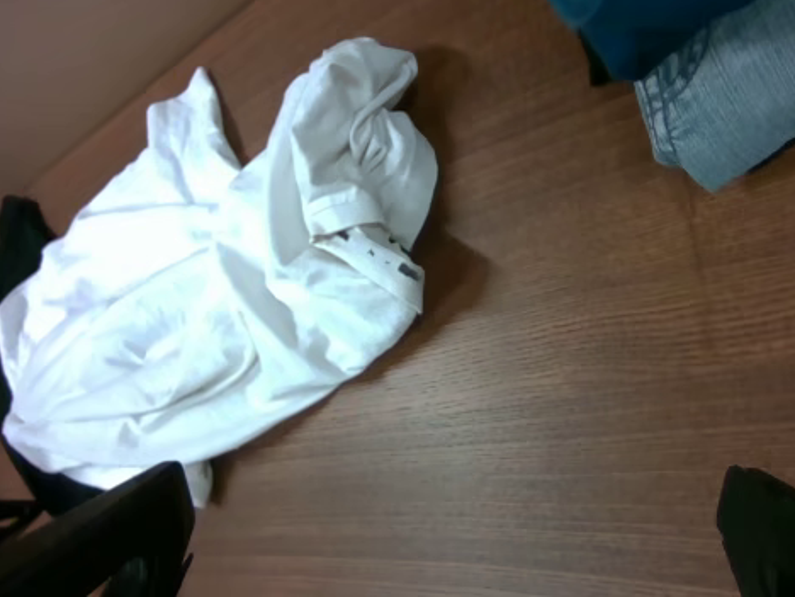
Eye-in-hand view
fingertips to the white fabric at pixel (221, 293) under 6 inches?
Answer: Nope
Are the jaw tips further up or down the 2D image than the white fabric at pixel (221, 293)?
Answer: Down
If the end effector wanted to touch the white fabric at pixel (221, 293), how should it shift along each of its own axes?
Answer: Left 7.1 inches, down 3.8 inches, forward 11.4 inches
